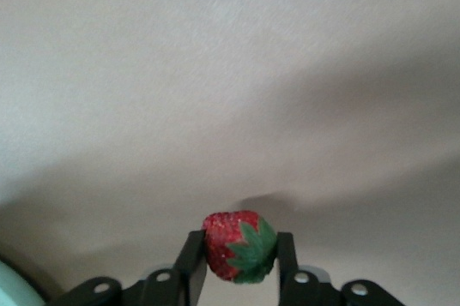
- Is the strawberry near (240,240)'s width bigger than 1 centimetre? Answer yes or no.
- yes
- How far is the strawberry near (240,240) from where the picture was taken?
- 142 millimetres
